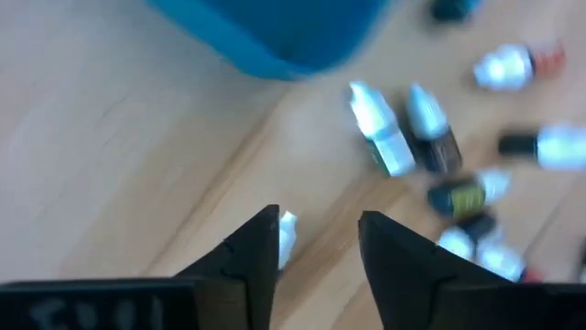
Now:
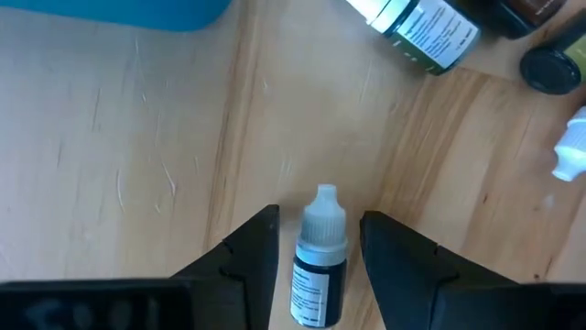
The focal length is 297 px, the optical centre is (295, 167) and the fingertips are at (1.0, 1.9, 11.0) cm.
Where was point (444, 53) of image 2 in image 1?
[393, 166]
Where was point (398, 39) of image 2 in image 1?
[372, 146]
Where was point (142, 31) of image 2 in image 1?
[220, 59]
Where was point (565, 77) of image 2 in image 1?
[447, 207]
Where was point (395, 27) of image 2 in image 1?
[373, 139]
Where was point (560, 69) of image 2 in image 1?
[446, 202]
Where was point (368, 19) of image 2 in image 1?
[359, 123]
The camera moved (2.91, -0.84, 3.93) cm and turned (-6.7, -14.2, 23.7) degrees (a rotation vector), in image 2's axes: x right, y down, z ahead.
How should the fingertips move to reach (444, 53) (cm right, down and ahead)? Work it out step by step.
Same point in image 1: (393, 166)
Lens distortion: small
With the camera's turn undone = (393, 166) rotated by (6.7, 14.2, -23.7) degrees = (466, 68)
Disparity in x = 466 - 444 = 22 px
Pixels from centre = 466 - 295 = 171 px
Depth = (focal length × move right - pixels from centre × move ahead) / disparity = (297 × 2.91 - 171 × 3.93) / 22 = (864.27 - 672.03) / 22 = 192.24 / 22 = 8.7 cm
Right of the camera = (x - centre x) × depth / focal length = (444 - 295) × 8.7 / 297 = 4.4 cm
Down from the camera = (y - centre y) × depth / focal length = (53 - 167) × 8.7 / 297 = -3.3 cm
From the fingertips = (right, down, depth) - fingertips = (4.4, -3.3, 8.7) - (1.0, 1.9, 11.0) = (3.4, -5.2, -2.3) cm
Between the fingers? no
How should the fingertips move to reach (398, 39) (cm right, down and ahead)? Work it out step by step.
Same point in image 1: (372, 146)
Lens distortion: small
With the camera's turn undone = (372, 146) rotated by (6.7, 14.2, -23.7) degrees = (433, 58)
Disparity in x = 433 - 398 = 35 px
Pixels from centre = 433 - 295 = 138 px
Depth = (focal length × move right - pixels from centre × move ahead) / disparity = (297 × 2.91 - 138 × 3.93) / 35 = (864.27 - 542.34) / 35 = 321.93 / 35 = 9.2 cm
Right of the camera = (x - centre x) × depth / focal length = (398 - 295) × 9.2 / 297 = 3.2 cm
Down from the camera = (y - centre y) × depth / focal length = (39 - 167) × 9.2 / 297 = -4.0 cm
From the fingertips = (right, down, depth) - fingertips = (3.2, -4.0, 9.2) - (1.0, 1.9, 11.0) = (2.2, -5.9, -1.8) cm
Between the fingers? no
